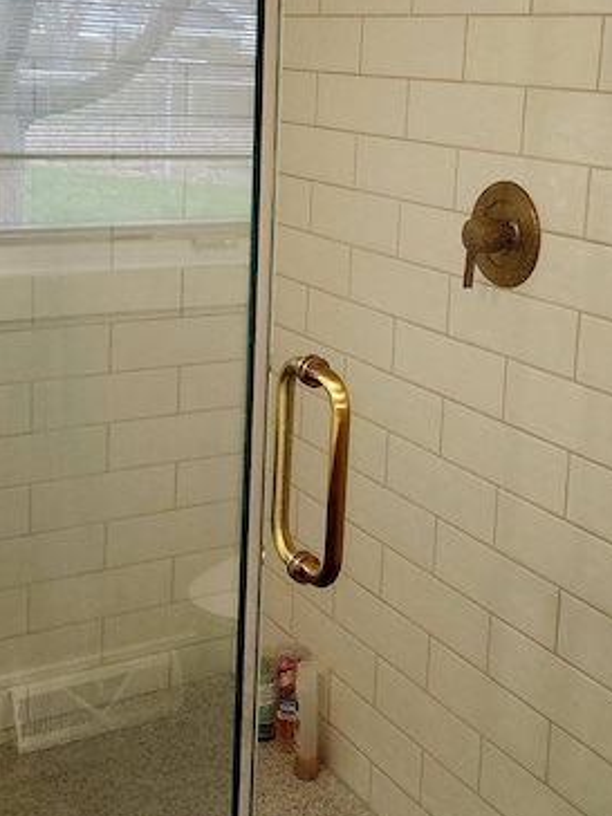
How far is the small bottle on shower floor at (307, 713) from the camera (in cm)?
194.7
